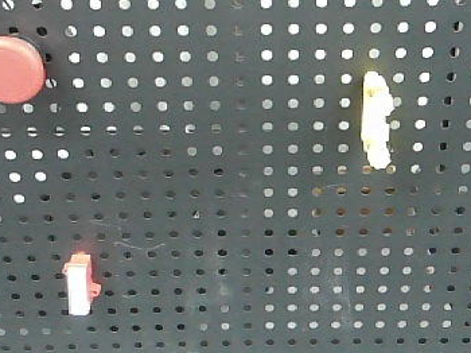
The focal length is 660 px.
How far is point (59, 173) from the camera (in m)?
0.416
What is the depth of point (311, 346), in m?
0.485
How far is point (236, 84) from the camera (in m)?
0.395
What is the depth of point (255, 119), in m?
0.407
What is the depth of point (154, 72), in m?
0.388
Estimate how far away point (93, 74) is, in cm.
38.7
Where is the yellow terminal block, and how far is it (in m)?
(376, 130), 0.367 m
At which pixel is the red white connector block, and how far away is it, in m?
(82, 287), 0.438 m
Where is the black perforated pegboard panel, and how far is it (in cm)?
(163, 125), 40.5 cm
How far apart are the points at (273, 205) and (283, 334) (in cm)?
11.1
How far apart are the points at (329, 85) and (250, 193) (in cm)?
8.9
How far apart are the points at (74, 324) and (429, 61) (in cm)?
30.6
